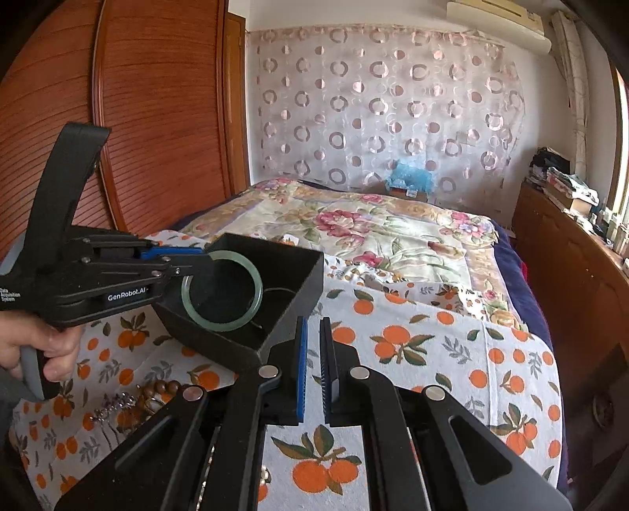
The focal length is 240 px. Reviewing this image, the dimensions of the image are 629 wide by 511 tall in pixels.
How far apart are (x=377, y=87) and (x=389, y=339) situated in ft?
6.294

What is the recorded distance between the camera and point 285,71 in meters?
1.558

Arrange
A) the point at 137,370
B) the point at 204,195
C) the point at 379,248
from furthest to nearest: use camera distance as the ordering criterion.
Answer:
the point at 204,195 → the point at 379,248 → the point at 137,370

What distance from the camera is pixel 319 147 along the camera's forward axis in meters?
1.885

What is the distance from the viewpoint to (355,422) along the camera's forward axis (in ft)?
0.216

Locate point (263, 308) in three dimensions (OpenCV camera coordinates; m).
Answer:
(-0.051, 0.044, 0.243)

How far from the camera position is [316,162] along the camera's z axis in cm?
196.5

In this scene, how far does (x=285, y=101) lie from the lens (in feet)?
5.668

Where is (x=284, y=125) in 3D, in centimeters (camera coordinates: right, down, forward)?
(-24.8, -121.9, 186.2)

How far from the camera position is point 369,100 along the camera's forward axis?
1517 mm

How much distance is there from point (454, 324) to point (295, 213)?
100.6cm

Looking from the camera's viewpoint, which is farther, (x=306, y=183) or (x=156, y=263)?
(x=306, y=183)

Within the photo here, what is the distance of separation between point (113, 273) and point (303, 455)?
172 mm

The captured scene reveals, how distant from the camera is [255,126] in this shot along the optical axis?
6.357ft

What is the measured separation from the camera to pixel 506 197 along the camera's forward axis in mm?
1433

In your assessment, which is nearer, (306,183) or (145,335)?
(145,335)

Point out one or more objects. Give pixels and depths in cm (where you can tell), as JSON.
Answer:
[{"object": "bangle", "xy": [224, 324]}, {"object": "wooden wardrobe", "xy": [157, 118], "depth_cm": 71.6}, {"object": "box", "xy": [303, 291], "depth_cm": 20.2}, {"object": "orange-print cloth", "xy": [433, 354], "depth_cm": 19.9}]

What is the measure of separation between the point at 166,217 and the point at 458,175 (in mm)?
1960
